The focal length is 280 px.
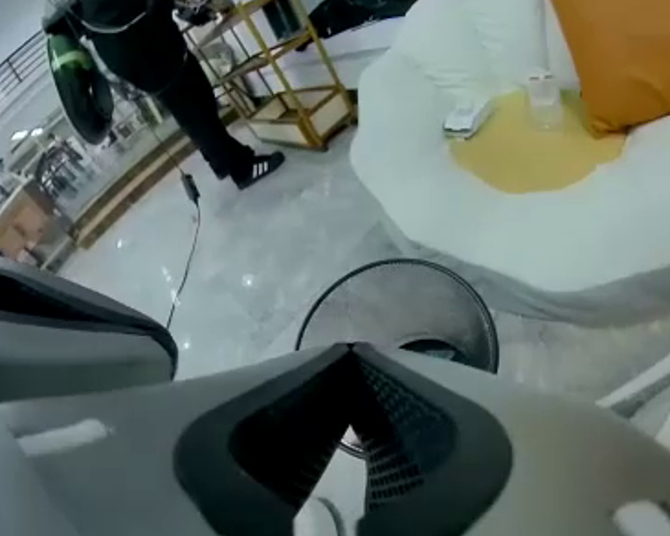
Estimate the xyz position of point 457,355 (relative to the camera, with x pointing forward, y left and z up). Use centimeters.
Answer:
(49.1, -22.3, -16.8)

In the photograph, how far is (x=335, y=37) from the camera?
1.073m

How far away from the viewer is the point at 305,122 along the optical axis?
1059 millimetres

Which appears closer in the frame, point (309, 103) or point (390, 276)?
point (390, 276)

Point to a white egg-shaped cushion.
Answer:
(637, 226)

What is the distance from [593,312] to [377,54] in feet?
4.039

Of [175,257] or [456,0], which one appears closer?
[456,0]

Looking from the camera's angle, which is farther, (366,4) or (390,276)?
(366,4)

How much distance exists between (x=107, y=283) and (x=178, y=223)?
1.930ft

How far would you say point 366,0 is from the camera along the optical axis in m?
1.010

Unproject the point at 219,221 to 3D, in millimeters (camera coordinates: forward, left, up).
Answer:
(1195, 519, 197)

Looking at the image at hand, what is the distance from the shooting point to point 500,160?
0.447 metres

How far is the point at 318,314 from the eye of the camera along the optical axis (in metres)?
0.378

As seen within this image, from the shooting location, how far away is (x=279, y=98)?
150.2cm

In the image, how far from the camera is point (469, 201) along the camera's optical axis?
46.0 cm

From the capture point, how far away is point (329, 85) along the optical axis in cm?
112.8

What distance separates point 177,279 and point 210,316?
340 millimetres

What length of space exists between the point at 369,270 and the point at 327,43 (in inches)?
53.41
